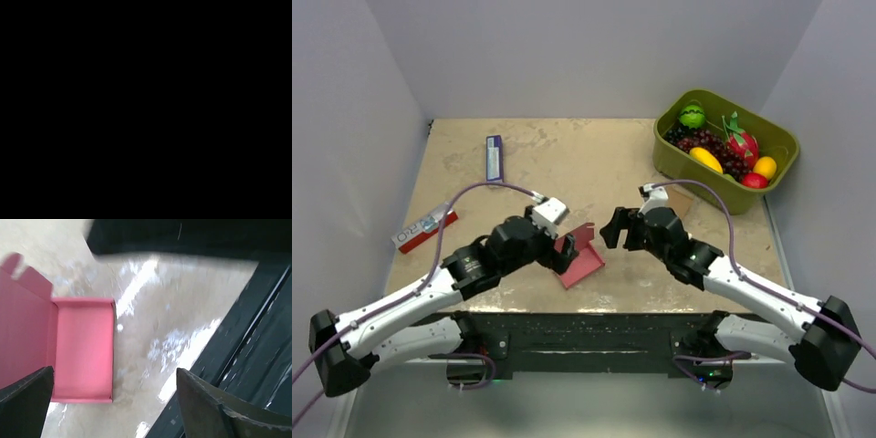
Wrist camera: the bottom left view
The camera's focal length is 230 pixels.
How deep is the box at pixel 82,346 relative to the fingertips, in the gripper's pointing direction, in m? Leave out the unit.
0.110
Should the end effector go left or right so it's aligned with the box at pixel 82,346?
left
